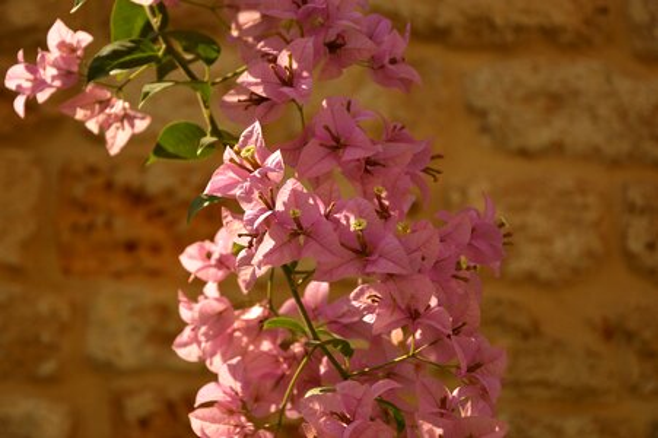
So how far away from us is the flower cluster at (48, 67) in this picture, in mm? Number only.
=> 856
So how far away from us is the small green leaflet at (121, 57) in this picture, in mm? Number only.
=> 814
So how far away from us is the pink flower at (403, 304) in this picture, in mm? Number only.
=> 720
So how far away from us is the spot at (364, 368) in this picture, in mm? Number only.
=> 789
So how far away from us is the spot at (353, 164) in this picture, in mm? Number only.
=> 762
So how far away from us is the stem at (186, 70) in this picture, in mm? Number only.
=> 830
